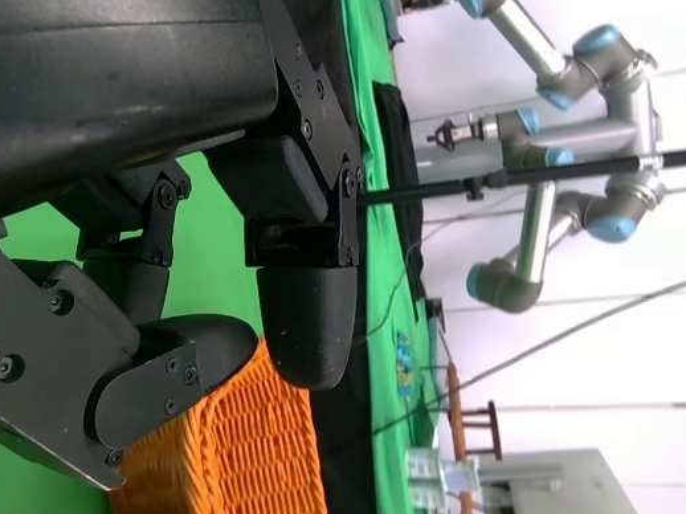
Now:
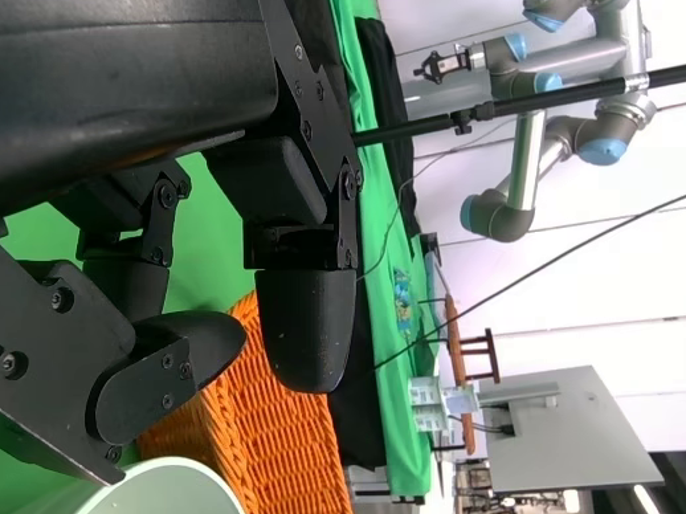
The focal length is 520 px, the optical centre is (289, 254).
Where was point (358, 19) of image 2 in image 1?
[375, 83]
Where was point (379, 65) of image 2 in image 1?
[393, 129]
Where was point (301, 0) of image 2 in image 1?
[321, 60]
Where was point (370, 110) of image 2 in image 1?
[382, 170]
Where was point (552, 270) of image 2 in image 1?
[558, 345]
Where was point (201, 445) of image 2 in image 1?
[179, 511]
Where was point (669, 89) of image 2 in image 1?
[681, 171]
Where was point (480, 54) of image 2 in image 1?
[492, 126]
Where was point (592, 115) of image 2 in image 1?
[602, 193]
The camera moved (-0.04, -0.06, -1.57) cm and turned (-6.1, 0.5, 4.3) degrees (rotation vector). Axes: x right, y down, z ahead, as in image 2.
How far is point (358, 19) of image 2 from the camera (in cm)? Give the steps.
Match in image 1: (375, 83)
Lens distortion: small
Without the rotation = (375, 83) rotated by (6.1, -0.5, -4.3) degrees = (358, 13)
Disparity in y = 13 - 19 = -6 px, too small to triangulate
Estimated depth ≈ 102.9 cm
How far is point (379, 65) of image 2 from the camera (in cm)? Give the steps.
Match in image 1: (393, 129)
Lens distortion: small
Without the rotation = (393, 129) rotated by (6.1, -0.5, -4.3) degrees = (380, 61)
Disparity in y = 61 - 65 = -4 px, too small to triangulate
Estimated depth ≈ 109.2 cm
